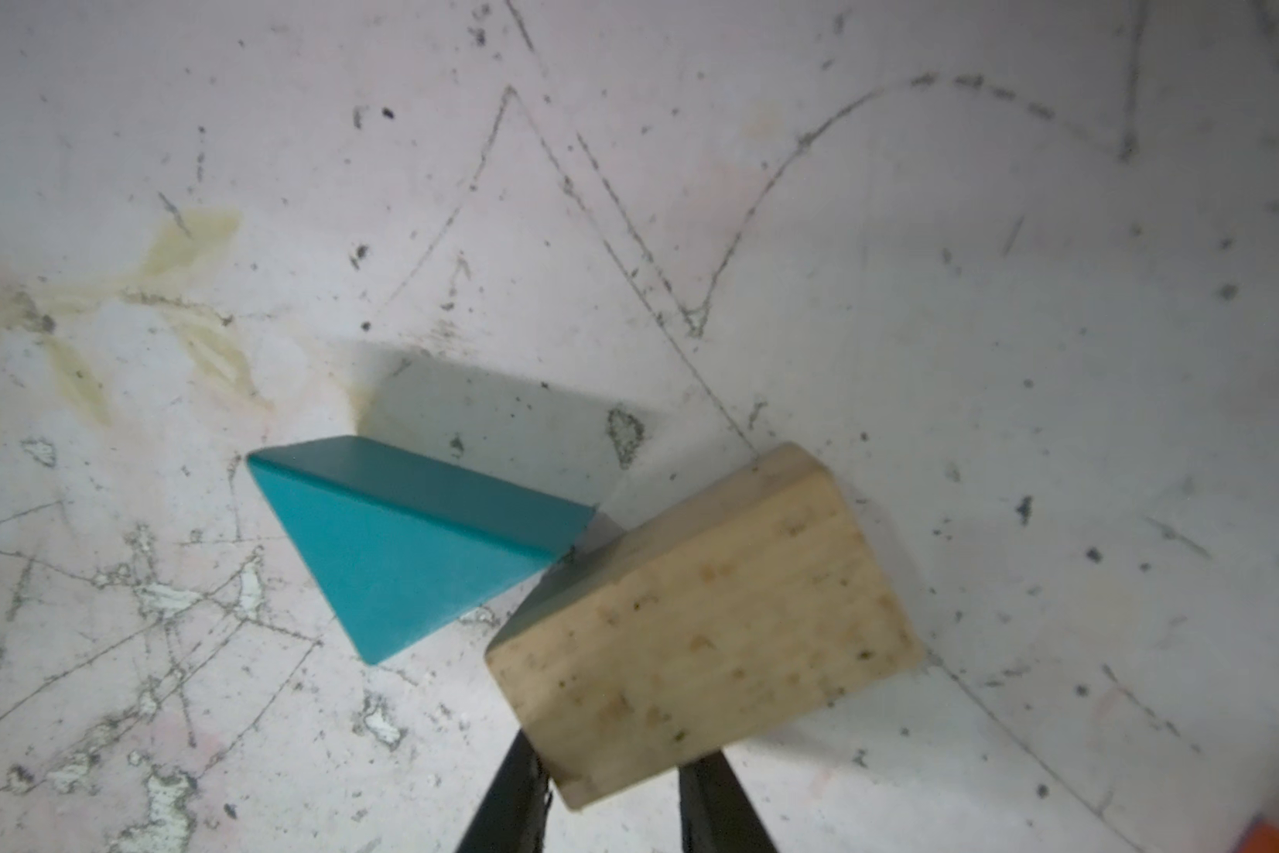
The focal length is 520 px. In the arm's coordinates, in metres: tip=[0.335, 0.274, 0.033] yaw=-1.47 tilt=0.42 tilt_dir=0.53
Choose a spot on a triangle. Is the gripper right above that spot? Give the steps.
Triangle: at (416, 555)
Where the gripper would land: (608, 754)
Gap right in the image ≈ -0.030 m
Gap up in the image ≈ 0.036 m
Image right, in the arm's axes = (cos(yaw), sin(yaw)) = (cos(-1.47), sin(-1.47)) = (0.101, -0.995)
Image up, in the arm's axes = (-sin(yaw), cos(yaw)) = (0.995, 0.101)
Move = gap right · image right + gap up · image up = -0.030 · (0.101, -0.995) + 0.036 · (0.995, 0.101) = (0.033, 0.033) m
Goal = tip + move = (0.335, 0.274) + (0.033, 0.033) = (0.368, 0.307) m
Distance to move = √(0.033² + 0.033²) = 0.047 m
Lined up (within 0.02 m)? 0.047 ≥ 0.02, so no
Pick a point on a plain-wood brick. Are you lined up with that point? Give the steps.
Plain-wood brick: at (706, 628)
Where the gripper would land: (608, 754)
Gap right in the image ≈ 0.016 m
Gap up in the image ≈ 0.029 m
Image right, in the arm's axes = (cos(yaw), sin(yaw)) = (cos(-1.47), sin(-1.47)) = (0.101, -0.995)
Image up, in the arm's axes = (-sin(yaw), cos(yaw)) = (0.995, 0.101)
Move = gap right · image right + gap up · image up = 0.016 · (0.101, -0.995) + 0.029 · (0.995, 0.101) = (0.030, -0.013) m
Goal = tip + move = (0.335, 0.274) + (0.030, -0.013) = (0.365, 0.261) m
Distance to move = √(0.030² + (-0.013)²) = 0.033 m
Lined up (within 0.02 m)? 0.033 ≥ 0.02, so no
